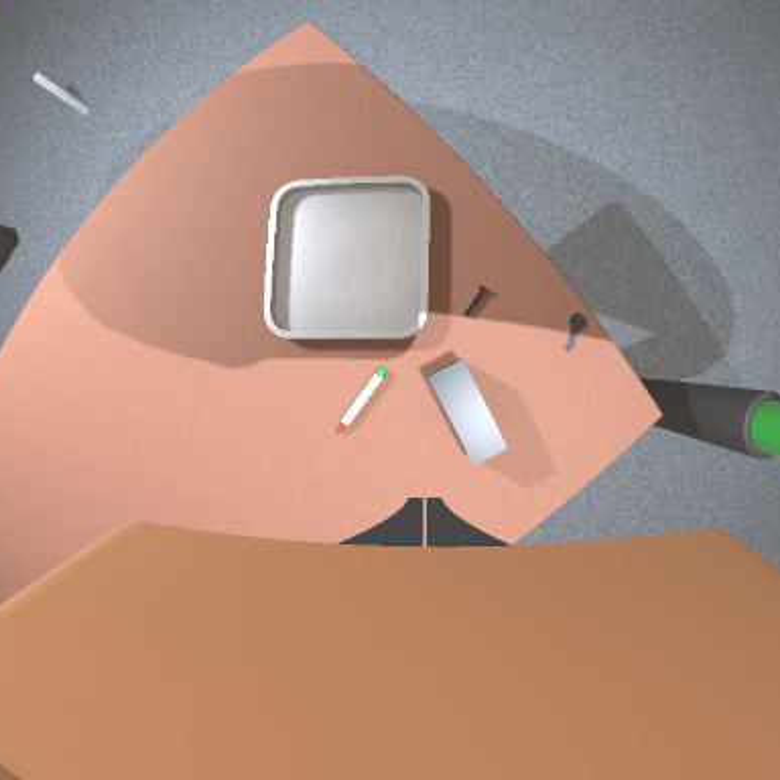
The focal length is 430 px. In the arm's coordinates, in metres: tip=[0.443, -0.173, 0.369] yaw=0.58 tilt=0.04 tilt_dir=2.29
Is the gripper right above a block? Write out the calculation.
Block: at (468, 411)
Where the gripper would land: (427, 406)
Gap right in the picture: about 0.037 m
Gap up in the picture: about 0.001 m
Picture right, in the arm's axes = (cos(yaw), sin(yaw)) = (cos(0.58), sin(0.58)) = (0.836, 0.548)
Picture up, in the arm's axes = (-sin(yaw), cos(yaw)) = (-0.548, 0.836)
Move = gap right * picture right + gap up * picture up = 0.037 * (0.836, 0.548) + 0.001 * (-0.548, 0.836) = (0.030, 0.021) m
Target = tip + move = (0.443, -0.173) + (0.030, 0.021) = (0.473, -0.152) m
Distance to move = sqrt(0.030^2 + 0.021^2) = 0.037 m
Lined up (within 0.02 m)? 0.037 >= 0.02, so no
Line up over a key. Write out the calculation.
Key: at (575, 328)
Where the gripper would land: (427, 406)
Gap right in the picture: about 0.157 m
Gap up in the picture: about 0.087 m
Picture right, in the arm's axes = (cos(yaw), sin(yaw)) = (cos(0.58), sin(0.58)) = (0.836, 0.548)
Picture up, in the arm's axes = (-sin(yaw), cos(yaw)) = (-0.548, 0.836)
Move = gap right * picture right + gap up * picture up = 0.157 * (0.836, 0.548) + 0.087 * (-0.548, 0.836) = (0.084, 0.159) m
Target = tip + move = (0.443, -0.173) + (0.084, 0.159) = (0.527, -0.014) m
Distance to move = sqrt(0.084^2 + 0.159^2) = 0.180 m
Lined up before moving (within 0.02 m)? 0.180 >= 0.02, so no
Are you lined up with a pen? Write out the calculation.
Pen: at (362, 399)
Where the gripper would land: (427, 406)
Gap right in the picture: about -0.068 m
Gap up in the picture: about 0.007 m
Picture right, in the arm's axes = (cos(yaw), sin(yaw)) = (cos(0.58), sin(0.58)) = (0.836, 0.548)
Picture up, in the arm's axes = (-sin(yaw), cos(yaw)) = (-0.548, 0.836)
Move = gap right * picture right + gap up * picture up = -0.068 * (0.836, 0.548) + 0.007 * (-0.548, 0.836) = (-0.061, -0.031) m
Target = tip + move = (0.443, -0.173) + (-0.061, -0.031) = (0.382, -0.204) m
Distance to move = sqrt((-0.061)^2 + (-0.031)^2) = 0.068 m
Lined up (within 0.02 m)? 0.068 >= 0.02, so no
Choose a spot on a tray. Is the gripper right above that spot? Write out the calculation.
Tray: at (348, 258)
Where the gripper would land: (427, 406)
Gap right in the picture: about -0.087 m
Gap up in the picture: about 0.155 m
Picture right, in the arm's axes = (cos(yaw), sin(yaw)) = (cos(0.58), sin(0.58)) = (0.836, 0.548)
Picture up, in the arm's axes = (-sin(yaw), cos(yaw)) = (-0.548, 0.836)
Move = gap right * picture right + gap up * picture up = -0.087 * (0.836, 0.548) + 0.155 * (-0.548, 0.836) = (-0.158, 0.082) m
Target = tip + move = (0.443, -0.173) + (-0.158, 0.082) = (0.285, -0.091) m
Distance to move = sqrt((-0.158)^2 + 0.082^2) = 0.178 m
Lined up (within 0.02 m)? 0.178 >= 0.02, so no
